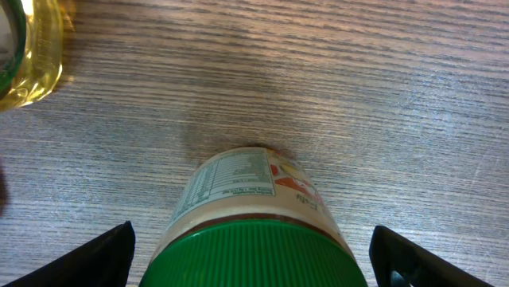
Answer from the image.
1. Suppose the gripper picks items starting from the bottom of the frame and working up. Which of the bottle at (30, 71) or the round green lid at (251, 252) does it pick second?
The bottle
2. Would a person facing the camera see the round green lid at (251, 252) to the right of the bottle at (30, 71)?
No
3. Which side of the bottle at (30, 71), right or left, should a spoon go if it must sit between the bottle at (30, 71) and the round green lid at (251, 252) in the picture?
Right
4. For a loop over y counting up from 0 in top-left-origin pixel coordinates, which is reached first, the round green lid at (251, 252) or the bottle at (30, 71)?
The bottle
